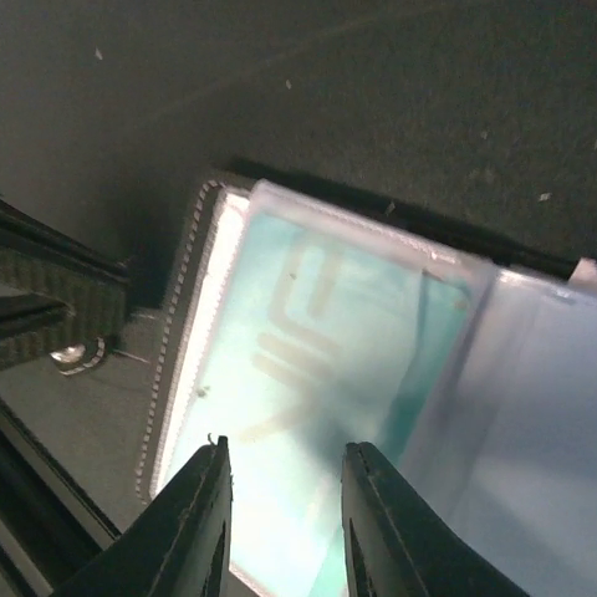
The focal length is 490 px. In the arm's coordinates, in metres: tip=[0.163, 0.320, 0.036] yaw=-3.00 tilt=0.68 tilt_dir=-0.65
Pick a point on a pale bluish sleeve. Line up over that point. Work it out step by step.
Pale bluish sleeve: pixel (576, 423)
Spot straight below the gripper: (322, 448)
Gap right in the image ≈ 0.050 m
Gap up in the image ≈ 0.010 m
Image right, in the arm's axes = (cos(yaw), sin(yaw)) = (cos(-3.00), sin(-3.00)) = (-0.990, -0.141)
Image up, in the arm's axes = (-sin(yaw), cos(yaw)) = (0.141, -0.990)
Move = gap right × image right + gap up × image up = 0.050 × (-0.990, -0.141) + 0.010 × (0.141, -0.990) = (-0.048, -0.017) m
Goal = tip + move = (0.163, 0.320) + (-0.048, -0.017) = (0.115, 0.303) m
Length of the move = √((-0.048)² + (-0.017)²) = 0.051 m
Lined up to begin with (within 0.02 m)? 0.051 ≥ 0.02, so no
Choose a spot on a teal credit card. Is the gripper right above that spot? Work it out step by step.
Teal credit card: pixel (302, 336)
Spot straight below the gripper: (322, 448)
Gap right in the image ≈ -0.004 m
Gap up in the image ≈ 0.026 m
Image right, in the arm's axes = (cos(yaw), sin(yaw)) = (cos(-3.00), sin(-3.00)) = (-0.990, -0.141)
Image up, in the arm's axes = (-sin(yaw), cos(yaw)) = (0.141, -0.990)
Move = gap right × image right + gap up × image up = -0.004 × (-0.990, -0.141) + 0.026 × (0.141, -0.990) = (0.008, -0.025) m
Goal = tip + move = (0.163, 0.320) + (0.008, -0.025) = (0.171, 0.295) m
Length of the move = √(0.008² + (-0.025)²) = 0.026 m
Lined up (within 0.02 m)? 0.026 ≥ 0.02, so no
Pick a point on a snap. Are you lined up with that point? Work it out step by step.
Snap: pixel (78, 358)
Spot straight below the gripper: (322, 448)
Gap right in the image ≈ -0.096 m
Gap up in the image ≈ 0.015 m
Image right, in the arm's axes = (cos(yaw), sin(yaw)) = (cos(-3.00), sin(-3.00)) = (-0.990, -0.141)
Image up, in the arm's axes = (-sin(yaw), cos(yaw)) = (0.141, -0.990)
Move = gap right × image right + gap up × image up = -0.096 × (-0.990, -0.141) + 0.015 × (0.141, -0.990) = (0.097, -0.001) m
Goal = tip + move = (0.163, 0.320) + (0.097, -0.001) = (0.260, 0.319) m
Length of the move = √(0.097² + (-0.001)²) = 0.097 m
Lined up (within 0.02 m)? 0.097 ≥ 0.02, so no
